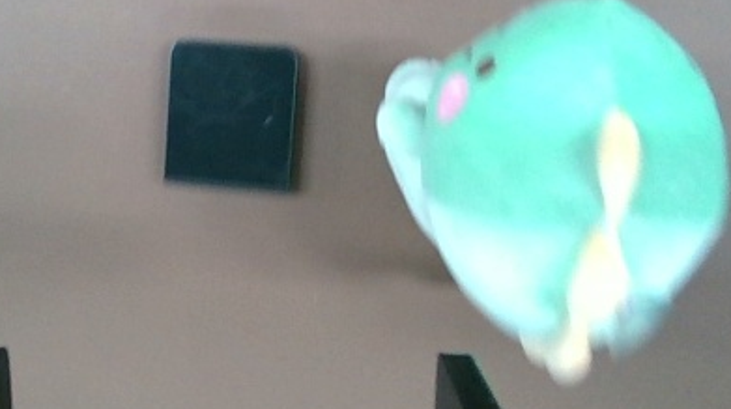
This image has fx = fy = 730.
### How much left-right adjustment before the fingers are lined up with the plush at pixel column 558, row 152? Reply in plain English.
It's 9.9 centimetres to the right.

### How far is the plush at pixel column 558, row 152 in front of your fingers, counting only the direction they point? Reply in plain English.
It's 6.5 centimetres.

### Would you say the end effector should go up or down, in its camera view, to point directly at the plush at pixel column 558, row 152? Reply in plain English.
The answer is up.

